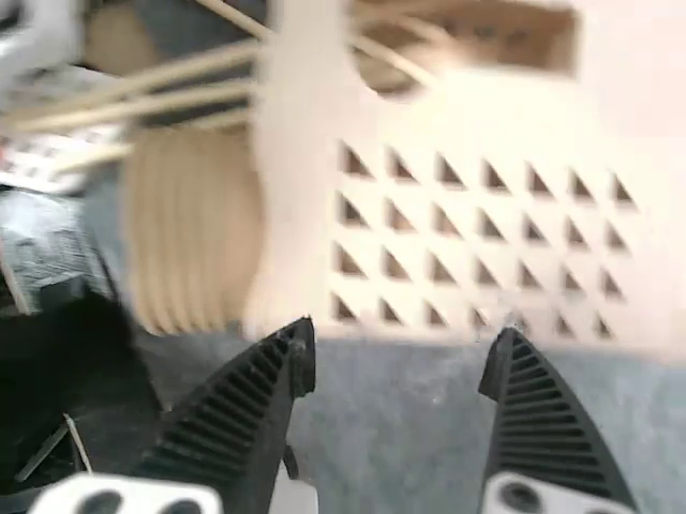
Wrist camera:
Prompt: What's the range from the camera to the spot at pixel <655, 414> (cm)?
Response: I'd estimate 25.7 cm.

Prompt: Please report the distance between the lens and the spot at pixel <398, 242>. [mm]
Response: 176 mm or so.

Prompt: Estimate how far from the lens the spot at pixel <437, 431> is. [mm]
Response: It's 240 mm away.

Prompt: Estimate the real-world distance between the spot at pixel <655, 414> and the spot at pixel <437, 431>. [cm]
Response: ~12.0 cm

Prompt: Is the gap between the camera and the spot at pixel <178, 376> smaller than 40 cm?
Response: yes

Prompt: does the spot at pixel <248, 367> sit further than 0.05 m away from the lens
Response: yes

